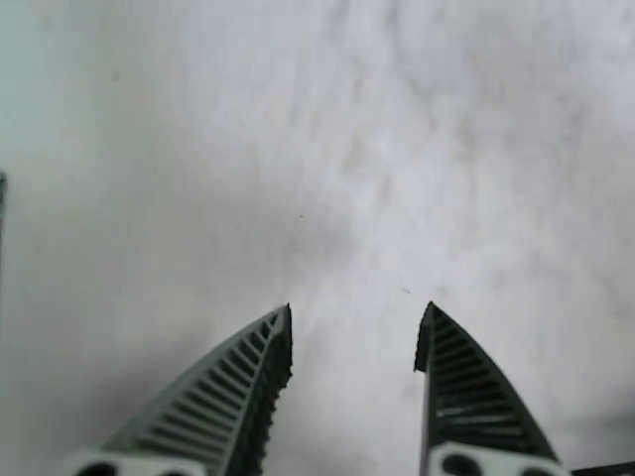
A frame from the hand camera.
(1) what is distance of the point at (109, 366) to the camera
In m, please.
Solution: 0.158 meters.
(2) What's the 3D distance the point at (109, 366) to the point at (83, 387)? In m, please.
Solution: 0.013 meters.
(3) Camera distance of the point at (528, 376)? In m, please.
Solution: 0.145 meters.
(4) how far away is the point at (397, 344) from the camera in this shot
In m, please.
Solution: 0.147 meters.
